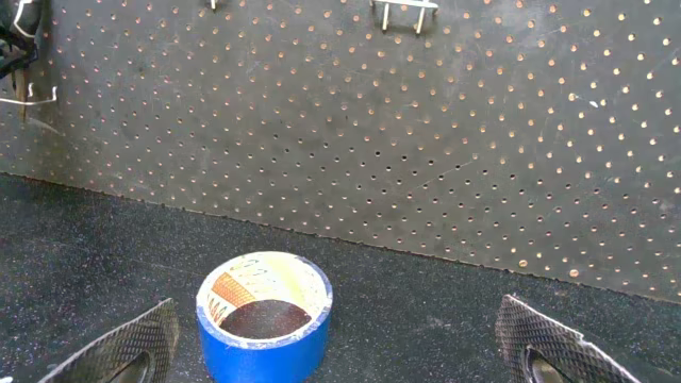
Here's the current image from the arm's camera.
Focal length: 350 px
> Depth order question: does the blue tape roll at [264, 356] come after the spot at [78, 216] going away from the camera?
No
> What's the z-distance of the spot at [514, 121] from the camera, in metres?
I'd estimate 0.31 metres.
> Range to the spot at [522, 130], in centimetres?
Its depth is about 31 centimetres.
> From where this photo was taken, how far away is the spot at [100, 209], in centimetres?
Roughly 38 centimetres.
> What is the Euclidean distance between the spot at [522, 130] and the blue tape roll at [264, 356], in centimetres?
~28 centimetres
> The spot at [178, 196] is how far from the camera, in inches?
It's roughly 16 inches from the lens.
